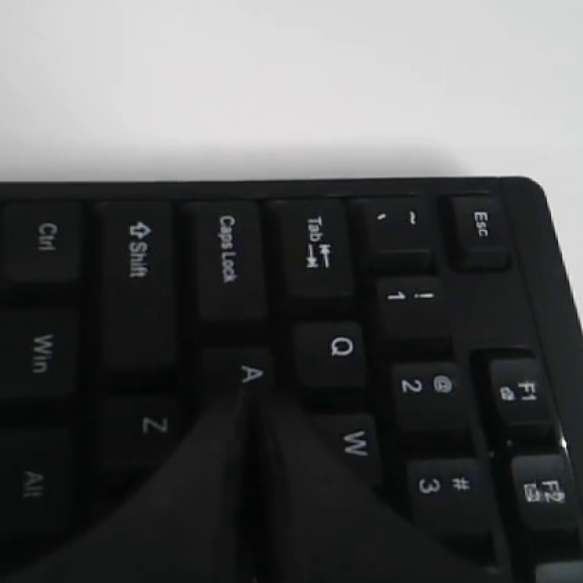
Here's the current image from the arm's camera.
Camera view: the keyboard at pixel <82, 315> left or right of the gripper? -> Left
